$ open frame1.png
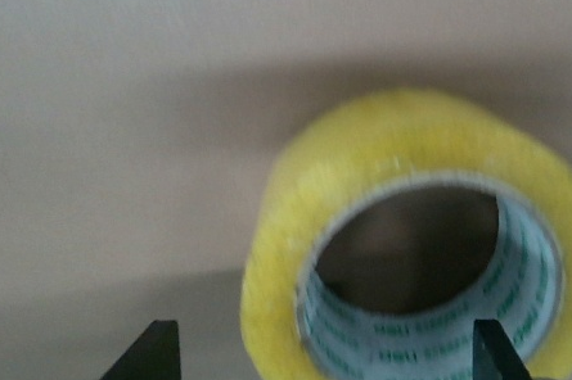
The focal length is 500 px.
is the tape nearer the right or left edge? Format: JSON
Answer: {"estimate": "right"}
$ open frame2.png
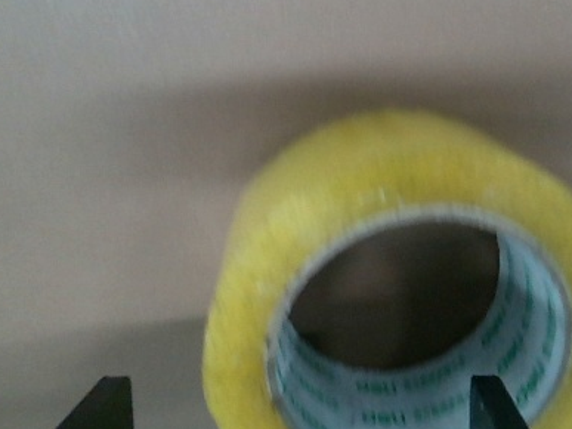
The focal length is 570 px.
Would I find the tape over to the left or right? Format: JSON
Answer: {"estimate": "right"}
